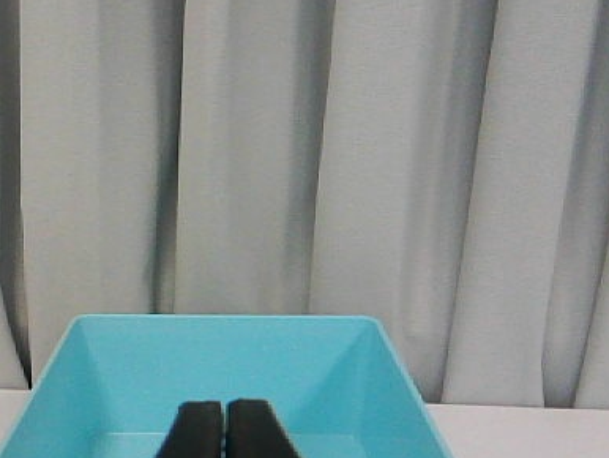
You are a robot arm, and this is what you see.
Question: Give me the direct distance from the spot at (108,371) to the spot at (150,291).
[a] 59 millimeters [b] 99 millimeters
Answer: b

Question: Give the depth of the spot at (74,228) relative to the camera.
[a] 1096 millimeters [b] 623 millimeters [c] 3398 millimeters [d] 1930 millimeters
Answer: b

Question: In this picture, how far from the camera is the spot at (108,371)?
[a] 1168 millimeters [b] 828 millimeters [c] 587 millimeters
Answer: c

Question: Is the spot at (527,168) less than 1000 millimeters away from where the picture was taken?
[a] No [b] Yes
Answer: b

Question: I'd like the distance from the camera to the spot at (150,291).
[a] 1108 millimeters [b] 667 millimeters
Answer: b

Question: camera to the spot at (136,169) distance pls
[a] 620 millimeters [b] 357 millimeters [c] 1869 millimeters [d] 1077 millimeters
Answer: a

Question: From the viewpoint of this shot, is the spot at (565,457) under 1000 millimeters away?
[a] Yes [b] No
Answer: a

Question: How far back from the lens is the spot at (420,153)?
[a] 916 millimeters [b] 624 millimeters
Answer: b

